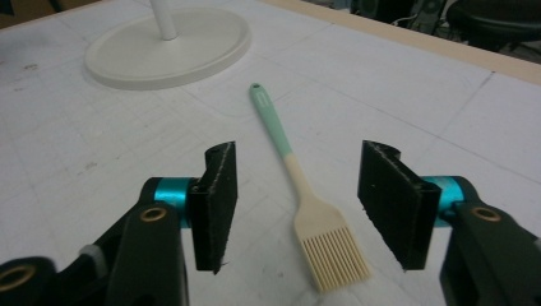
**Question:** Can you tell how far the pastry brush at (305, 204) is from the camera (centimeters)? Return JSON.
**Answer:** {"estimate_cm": 17.7}

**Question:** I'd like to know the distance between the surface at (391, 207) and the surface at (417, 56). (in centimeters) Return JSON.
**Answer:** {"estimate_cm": 28.5}

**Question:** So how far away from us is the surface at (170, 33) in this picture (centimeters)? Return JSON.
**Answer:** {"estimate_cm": 34.5}

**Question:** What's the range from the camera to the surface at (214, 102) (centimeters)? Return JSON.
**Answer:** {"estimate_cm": 26.9}

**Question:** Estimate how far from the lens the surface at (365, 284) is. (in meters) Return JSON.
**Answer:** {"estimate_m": 0.146}

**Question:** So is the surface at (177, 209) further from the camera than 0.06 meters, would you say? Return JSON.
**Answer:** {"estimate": true}

